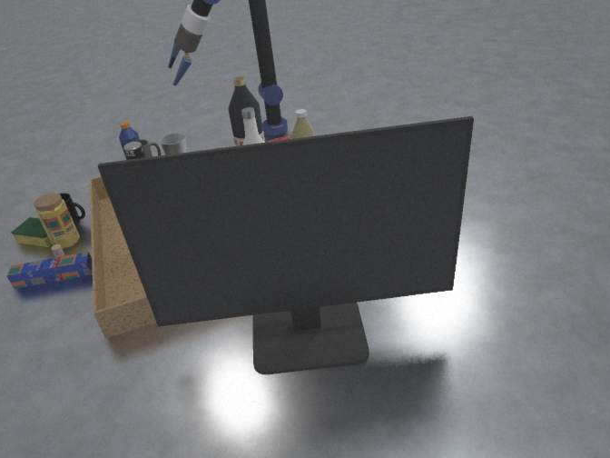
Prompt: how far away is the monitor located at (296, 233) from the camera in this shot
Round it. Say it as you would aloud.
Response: Thirty-three inches

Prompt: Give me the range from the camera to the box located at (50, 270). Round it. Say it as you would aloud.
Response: Forty-six inches

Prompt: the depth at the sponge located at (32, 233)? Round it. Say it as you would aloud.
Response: Fifty-one inches

